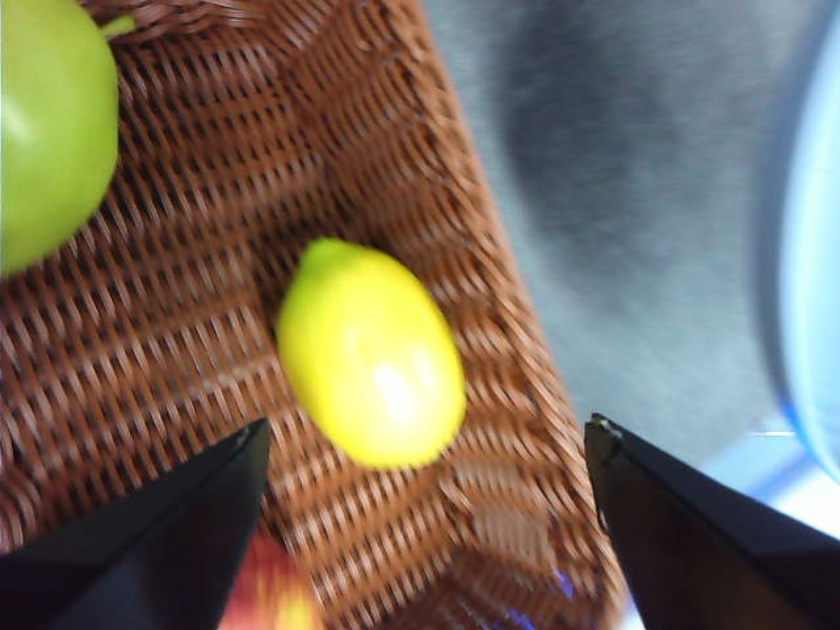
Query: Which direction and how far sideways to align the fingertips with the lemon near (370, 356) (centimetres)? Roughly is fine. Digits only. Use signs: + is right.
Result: -2
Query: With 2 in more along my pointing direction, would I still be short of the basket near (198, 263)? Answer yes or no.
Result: Yes.
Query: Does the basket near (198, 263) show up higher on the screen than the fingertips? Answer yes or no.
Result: Yes.
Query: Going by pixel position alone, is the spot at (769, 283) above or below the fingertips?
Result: Above.
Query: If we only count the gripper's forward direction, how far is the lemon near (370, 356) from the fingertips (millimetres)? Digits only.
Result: 49
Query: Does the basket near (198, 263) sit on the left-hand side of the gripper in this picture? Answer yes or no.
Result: Yes.
